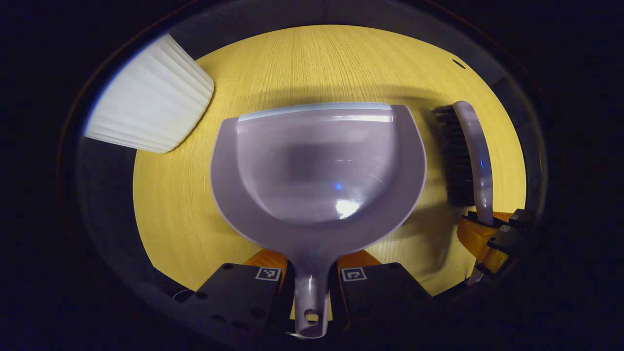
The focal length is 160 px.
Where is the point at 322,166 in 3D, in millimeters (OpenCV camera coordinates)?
(10, -12, 142)

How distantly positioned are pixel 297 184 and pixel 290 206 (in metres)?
0.024

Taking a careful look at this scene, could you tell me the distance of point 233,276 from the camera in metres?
0.062

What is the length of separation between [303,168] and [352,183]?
0.153 feet

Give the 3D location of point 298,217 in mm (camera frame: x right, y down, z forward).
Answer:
(-12, 41, 137)

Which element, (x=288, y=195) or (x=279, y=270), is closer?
(x=279, y=270)

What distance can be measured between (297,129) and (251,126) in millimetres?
49

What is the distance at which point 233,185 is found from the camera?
13.4 cm

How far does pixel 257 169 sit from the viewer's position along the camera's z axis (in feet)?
0.479

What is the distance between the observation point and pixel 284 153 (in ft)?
0.473

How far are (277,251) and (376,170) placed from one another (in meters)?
0.115

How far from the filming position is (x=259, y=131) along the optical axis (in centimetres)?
14.4

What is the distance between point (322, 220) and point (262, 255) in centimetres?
6.3

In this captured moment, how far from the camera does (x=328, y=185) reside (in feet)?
0.461

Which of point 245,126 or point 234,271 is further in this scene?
point 245,126

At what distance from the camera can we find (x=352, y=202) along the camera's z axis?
0.136 meters

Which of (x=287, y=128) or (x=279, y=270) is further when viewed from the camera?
(x=287, y=128)

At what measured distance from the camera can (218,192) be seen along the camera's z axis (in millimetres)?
118

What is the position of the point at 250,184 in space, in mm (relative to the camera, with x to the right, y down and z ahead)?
(-60, 7, 145)

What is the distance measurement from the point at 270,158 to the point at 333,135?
0.065 m

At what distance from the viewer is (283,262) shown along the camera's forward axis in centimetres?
9.0
